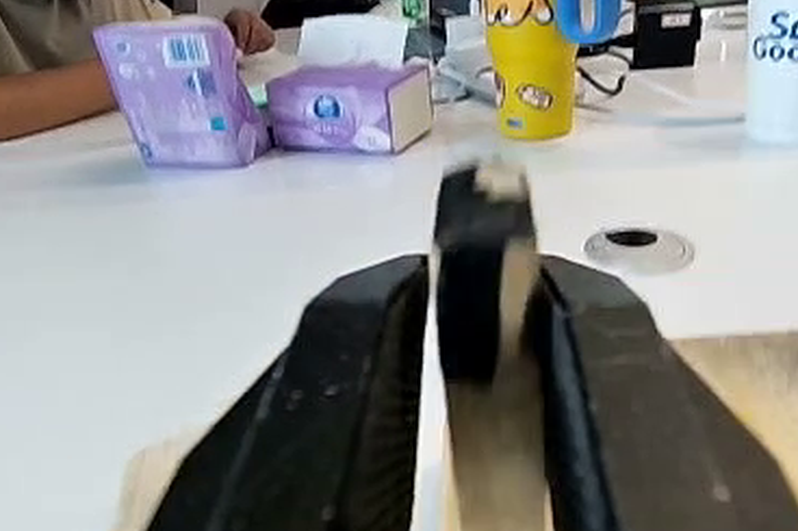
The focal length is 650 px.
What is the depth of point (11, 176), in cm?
56.5
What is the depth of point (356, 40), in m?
0.585
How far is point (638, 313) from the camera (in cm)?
7.6
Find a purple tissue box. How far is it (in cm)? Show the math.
Pixel: (189, 111)
Edge pixels: (156, 21), (212, 165)
Size in pixels = √((212 - 156)² + (165 - 21)²) = 155 px
Actual size ≈ 11.9 cm
Distance = focal length · actual size / size in pixels = 650 · 11.9 / 155 = 49.9 cm
